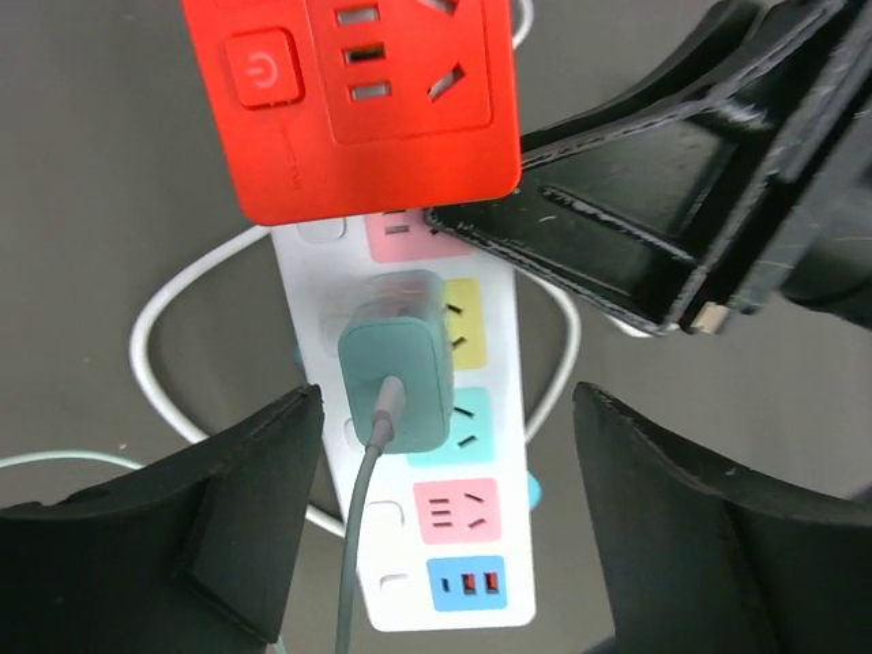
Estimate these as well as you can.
Operator: Looking at the frame, which way is the red cube at <361, 102> from the strip at <470, 545>, up or down? Return JSON.
Robot: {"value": "up"}
Operator: Judging by the picture, is the strip at <470, 545> right of the gripper or left of it? Return JSON.
Robot: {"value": "right"}
Operator: If a person carried the strip at <470, 545> to the red cube at <361, 102>, would they be moving it farther from the camera or closer to the camera? Return JSON.
Robot: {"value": "closer"}
Operator: What lateral direction should the gripper take to approach the red cube at <361, 102>? Return JSON.
Robot: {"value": "left"}
Operator: If you start at the teal plug at <398, 371> and move toward the red cube at <361, 102> in the picture, do you go down or up? Return JSON.
Robot: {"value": "up"}
Operator: From the teal plug at <398, 371>, is the gripper toward the right or left edge of the image? Return JSON.
Robot: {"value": "right"}
Operator: hey, quick one: if someone slid the teal plug at <398, 371> over to the red cube at <361, 102>, would it be getting closer to the camera or farther from it? Return JSON.
Robot: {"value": "closer"}
